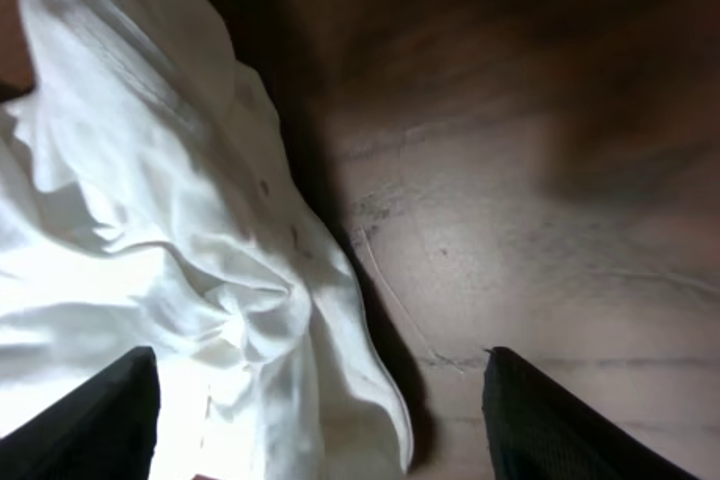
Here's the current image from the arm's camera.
To center the gripper on the fabric seen at (x=71, y=226), go left or right? Reply in plain English.
Answer: To reach the fabric seen at (x=71, y=226), the hand has to go left.
From the fingertips, how far forward (along the gripper axis) is the fabric seen at (x=71, y=226)? In mm, please. A rough figure will do. Reply in plain English.
Answer: Depth-wise, along the approach, the fabric seen at (x=71, y=226) lies in front of the fingers by 67 mm.
